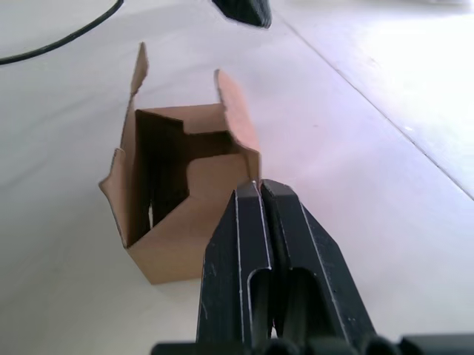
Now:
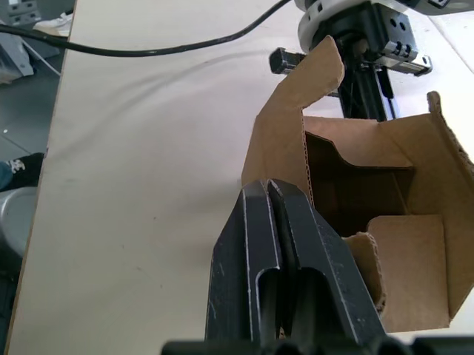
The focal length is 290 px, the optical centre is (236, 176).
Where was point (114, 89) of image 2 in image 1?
[29, 131]
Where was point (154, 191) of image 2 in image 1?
[69, 203]
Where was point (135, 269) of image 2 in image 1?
[55, 267]
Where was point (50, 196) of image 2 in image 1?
out of view
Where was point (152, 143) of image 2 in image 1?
[66, 166]
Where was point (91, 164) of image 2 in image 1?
[12, 194]
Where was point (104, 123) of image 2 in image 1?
[22, 159]
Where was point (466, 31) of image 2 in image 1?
[325, 27]
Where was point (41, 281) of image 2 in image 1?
out of view
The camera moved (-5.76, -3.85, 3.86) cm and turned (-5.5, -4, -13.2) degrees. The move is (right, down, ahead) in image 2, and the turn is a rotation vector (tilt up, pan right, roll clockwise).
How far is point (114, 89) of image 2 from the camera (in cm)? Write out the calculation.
Match in image 1: (29, 131)
Lens distortion: small
Corrected for the turn = (29, 131) rotated by (5.5, 4, 13.2) degrees = (71, 61)
Disparity in x = 71 - 114 = -43 px
Pixels from centre = 71 - 236 = -165 px
Depth = (focal length · move right - pixels from centre · move ahead) / disparity = (290 · (-5.76) - (-165) · 3.86) / (-43) = (-1670.4 - (-636.9)) / (-43) = -1033.5 / (-43) = 24.0 cm
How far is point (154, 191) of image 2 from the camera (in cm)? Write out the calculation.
Match in image 1: (69, 203)
Lens distortion: small
Corrected for the turn = (69, 203) rotated by (5.5, 4, 13.2) degrees = (96, 140)
Disparity in x = 96 - 154 = -58 px
Pixels from centre = 96 - 236 = -140 px
Depth = (focal length · move right - pixels from centre · move ahead) / disparity = (290 · (-5.76) - (-140) · 3.86) / (-58) = (-1670.4 - (-540.4)) / (-58) = -1130 / (-58) = 19.5 cm
